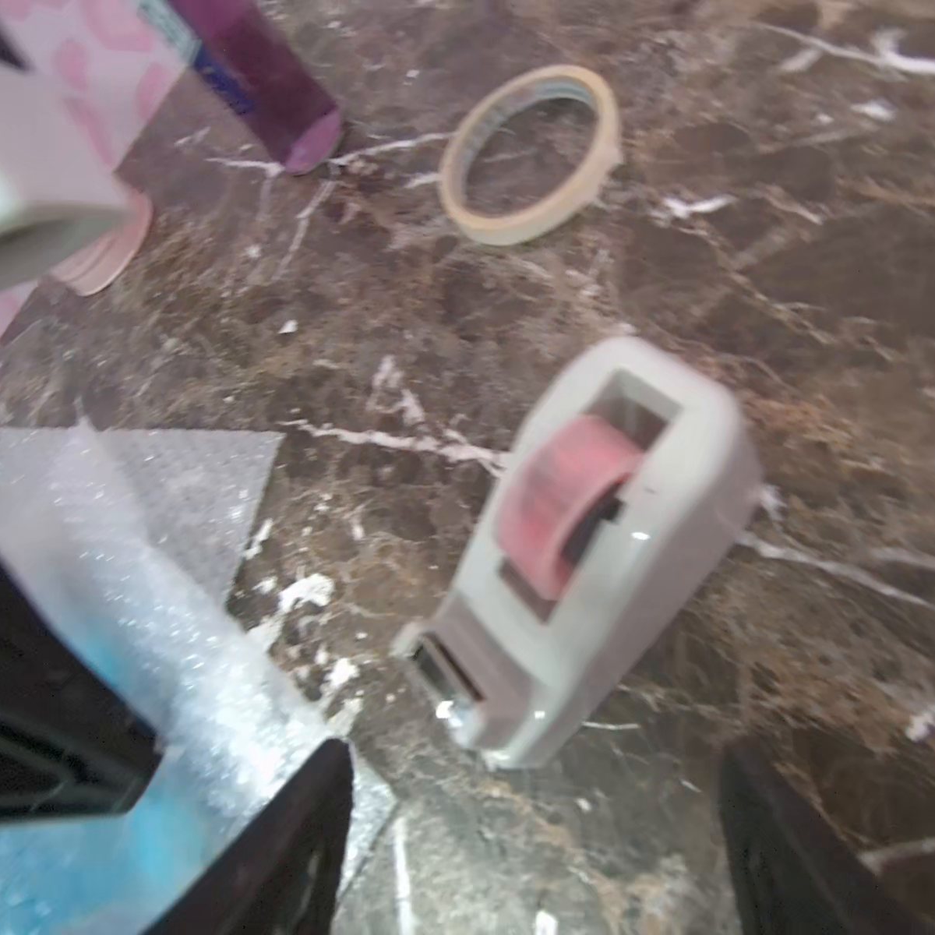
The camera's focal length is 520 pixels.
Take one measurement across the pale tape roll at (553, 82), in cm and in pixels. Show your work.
Real size ≈ 9.0 cm
Edge pixels: (450, 217), (611, 93)
Size in the image = √((611 - 450)² + (217 - 93)²) = 203 px
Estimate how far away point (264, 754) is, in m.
0.211
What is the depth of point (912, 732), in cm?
13.3
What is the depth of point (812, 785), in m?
0.137
